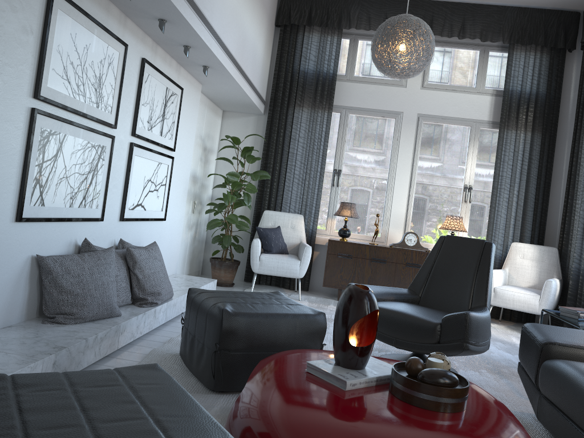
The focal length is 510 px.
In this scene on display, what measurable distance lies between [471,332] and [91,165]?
7.33 feet

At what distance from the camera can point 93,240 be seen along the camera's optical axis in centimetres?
301

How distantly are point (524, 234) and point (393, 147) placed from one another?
1619 mm

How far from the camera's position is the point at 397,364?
170cm

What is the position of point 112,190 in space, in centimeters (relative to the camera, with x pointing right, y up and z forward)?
(-112, 5, 316)

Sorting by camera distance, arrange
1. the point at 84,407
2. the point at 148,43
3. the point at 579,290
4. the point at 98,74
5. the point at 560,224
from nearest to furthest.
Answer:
the point at 84,407 < the point at 98,74 < the point at 148,43 < the point at 579,290 < the point at 560,224

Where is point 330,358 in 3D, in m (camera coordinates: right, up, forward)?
(0.15, -0.61, 1.92)

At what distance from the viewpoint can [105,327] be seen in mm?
2514

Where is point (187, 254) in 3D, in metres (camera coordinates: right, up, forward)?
(-1.07, -0.57, 5.17)

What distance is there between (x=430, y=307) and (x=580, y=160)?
8.98ft

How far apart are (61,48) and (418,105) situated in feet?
13.2

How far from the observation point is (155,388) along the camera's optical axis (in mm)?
1233

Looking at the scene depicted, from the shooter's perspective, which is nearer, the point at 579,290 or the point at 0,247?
the point at 0,247

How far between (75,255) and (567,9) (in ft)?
17.5

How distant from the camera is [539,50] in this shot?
531 cm

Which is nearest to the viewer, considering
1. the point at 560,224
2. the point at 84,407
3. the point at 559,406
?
the point at 84,407

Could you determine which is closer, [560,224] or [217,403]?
[217,403]

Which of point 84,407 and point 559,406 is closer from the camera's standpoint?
point 84,407

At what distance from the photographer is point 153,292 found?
123 inches

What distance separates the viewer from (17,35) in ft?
7.03

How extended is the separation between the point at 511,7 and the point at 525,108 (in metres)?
1.07

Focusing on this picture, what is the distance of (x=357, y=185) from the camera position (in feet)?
18.4

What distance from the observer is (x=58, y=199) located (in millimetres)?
2567
